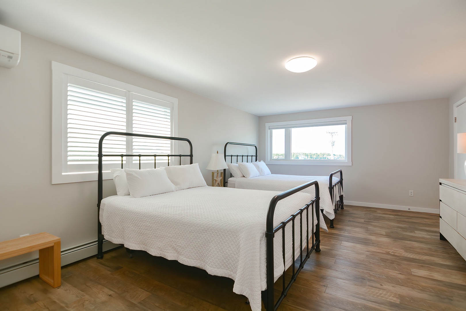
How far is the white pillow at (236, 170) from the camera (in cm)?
457.4
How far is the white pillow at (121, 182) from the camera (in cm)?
262.7
